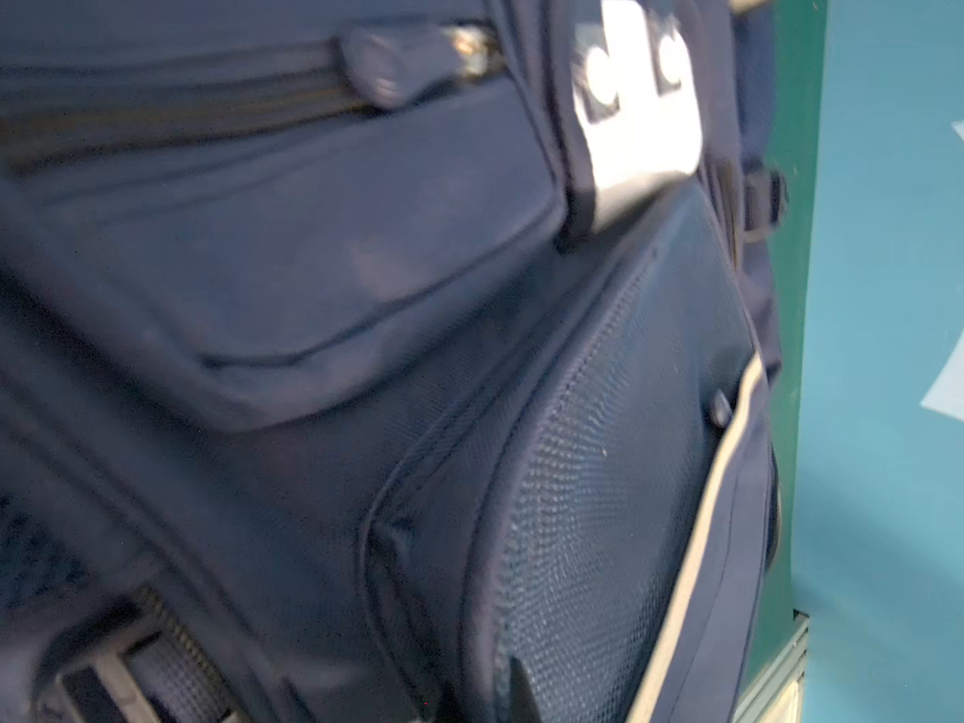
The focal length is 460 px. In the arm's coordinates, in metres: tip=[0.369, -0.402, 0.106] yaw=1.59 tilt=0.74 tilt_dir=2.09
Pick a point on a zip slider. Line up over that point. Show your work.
Zip slider: at (399, 61)
Where the gripper would land: (474, 635)
Offset right in the image ≈ -0.011 m
Offset up in the image ≈ 0.105 m
Image right, in the arm's axes = (cos(yaw), sin(yaw)) = (cos(1.59), sin(1.59)) = (-0.019, 1.000)
Image up, in the arm's axes = (-sin(yaw), cos(yaw)) = (-1.000, -0.019)
Move = offset right × image right + offset up × image up = -0.011 × (-0.019, 1.000) + 0.105 × (-1.000, -0.019) = (-0.105, -0.013) m
New position = tip + move = (0.369, -0.402) + (-0.105, -0.013) = (0.264, -0.415) m
Length of the move = √((-0.105)² + (-0.013)²) = 0.106 m
Lined up before moving (within 0.02 m)? 0.106 ≥ 0.02, so no
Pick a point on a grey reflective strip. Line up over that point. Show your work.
Grey reflective strip: at (661, 657)
Where the gripper would land: (474, 635)
Offset right in the image ≈ 0.064 m
Offset up in the image ≈ -0.031 m
Image right, in the arm's axes = (cos(yaw), sin(yaw)) = (cos(1.59), sin(1.59)) = (-0.019, 1.000)
Image up, in the arm's axes = (-sin(yaw), cos(yaw)) = (-1.000, -0.019)
Move = offset right × image right + offset up × image up = 0.064 × (-0.019, 1.000) + (-0.031) × (-1.000, -0.019) = (0.030, 0.065) m
New position = tip + move = (0.369, -0.402) + (0.030, 0.065) = (0.399, -0.337) m
Length of the move = √(0.030² + 0.065²) = 0.072 m
Lined up before moving (within 0.02 m)? 0.072 ≥ 0.02, so no
